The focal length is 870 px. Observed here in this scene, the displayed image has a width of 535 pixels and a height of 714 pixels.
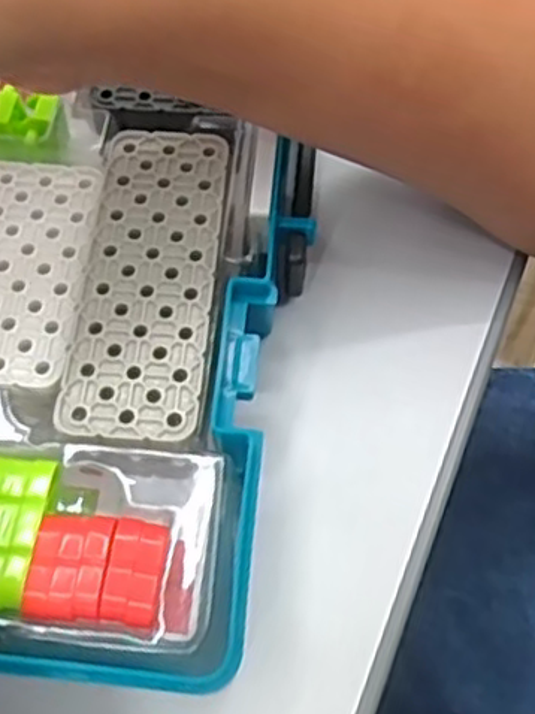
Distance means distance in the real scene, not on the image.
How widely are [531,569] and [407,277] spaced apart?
0.160m

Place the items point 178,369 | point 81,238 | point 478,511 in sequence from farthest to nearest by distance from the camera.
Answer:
1. point 478,511
2. point 81,238
3. point 178,369

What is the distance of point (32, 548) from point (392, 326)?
0.133m

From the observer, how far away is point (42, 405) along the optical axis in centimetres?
23.9

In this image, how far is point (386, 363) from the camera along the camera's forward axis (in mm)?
283

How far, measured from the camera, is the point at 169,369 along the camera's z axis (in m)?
0.239

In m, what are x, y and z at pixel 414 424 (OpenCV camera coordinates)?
(0.046, 0.021, 0.275)

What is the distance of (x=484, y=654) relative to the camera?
38.5 cm

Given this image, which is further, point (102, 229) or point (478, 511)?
point (478, 511)

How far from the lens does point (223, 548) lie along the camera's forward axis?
0.730 feet

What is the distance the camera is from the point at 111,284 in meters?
0.250

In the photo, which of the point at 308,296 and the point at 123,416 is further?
the point at 308,296

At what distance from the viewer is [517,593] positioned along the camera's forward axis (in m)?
0.380

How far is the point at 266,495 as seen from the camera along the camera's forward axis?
0.870 feet

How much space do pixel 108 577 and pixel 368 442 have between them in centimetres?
9.4

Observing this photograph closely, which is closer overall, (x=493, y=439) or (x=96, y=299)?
(x=96, y=299)

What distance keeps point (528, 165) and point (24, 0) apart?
0.475ft

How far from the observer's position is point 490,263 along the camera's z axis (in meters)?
0.293

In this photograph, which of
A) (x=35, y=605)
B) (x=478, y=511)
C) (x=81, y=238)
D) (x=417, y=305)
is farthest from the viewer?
(x=478, y=511)

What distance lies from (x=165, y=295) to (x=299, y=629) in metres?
0.101

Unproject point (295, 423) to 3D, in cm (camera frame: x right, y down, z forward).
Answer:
(0.9, 2.0, 27.4)

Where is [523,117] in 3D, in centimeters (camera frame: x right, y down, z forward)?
(7.1, -6.7, 23.7)

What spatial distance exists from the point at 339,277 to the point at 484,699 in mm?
208
